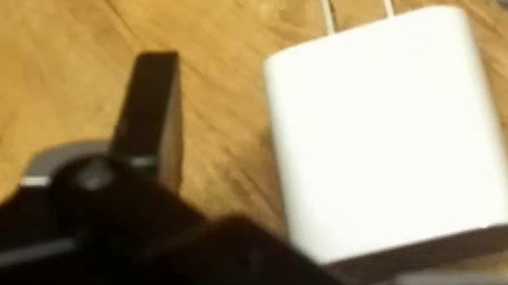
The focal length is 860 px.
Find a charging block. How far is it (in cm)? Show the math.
Pixel: (398, 182)
Edges: (280, 178), (498, 123)
Size in the image = sqrt((498 - 280)^2 + (178 - 123)^2) = 225 px
True size: about 4.2 cm
Depth = focal length * true size / size in the image = 860 * 4.2 / 225 = 16.1 cm
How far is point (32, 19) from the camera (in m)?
0.237
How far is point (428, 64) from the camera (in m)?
0.163
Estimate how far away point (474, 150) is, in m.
0.154
